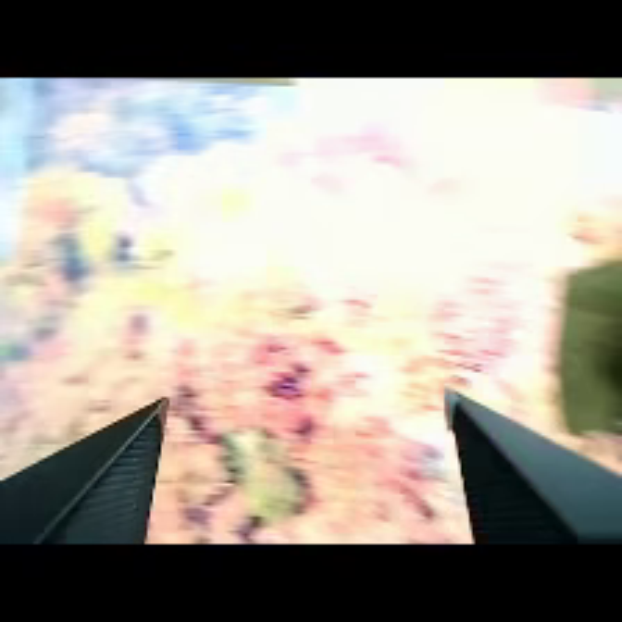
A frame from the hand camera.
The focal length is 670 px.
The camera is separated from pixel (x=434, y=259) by 0.40m.
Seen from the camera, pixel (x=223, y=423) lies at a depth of 0.41m.
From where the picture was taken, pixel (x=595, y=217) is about 0.40m away.
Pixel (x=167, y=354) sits 0.41m from the camera.
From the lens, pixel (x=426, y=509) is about 0.39m away.
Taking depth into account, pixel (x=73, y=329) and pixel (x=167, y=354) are 0.06m apart.
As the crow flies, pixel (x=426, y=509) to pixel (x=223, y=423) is 0.13m.
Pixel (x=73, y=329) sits 0.42m from the camera.
